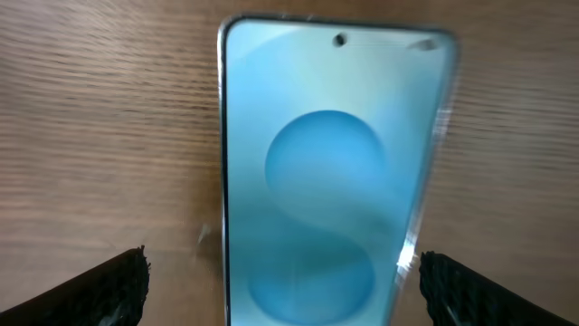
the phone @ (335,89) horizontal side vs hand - right
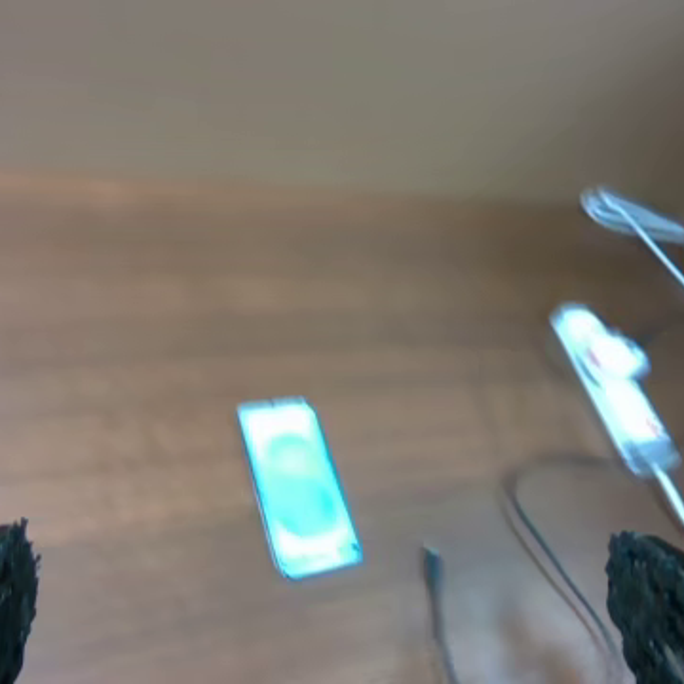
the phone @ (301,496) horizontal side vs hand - left
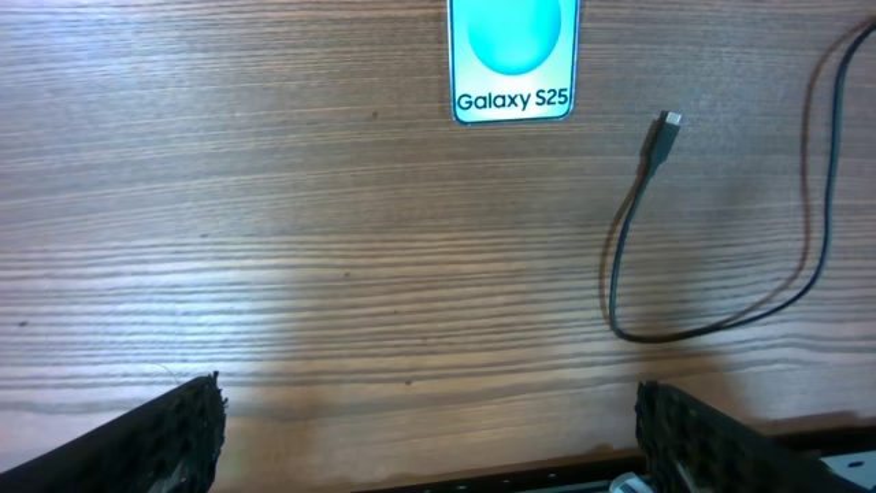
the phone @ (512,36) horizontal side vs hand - right
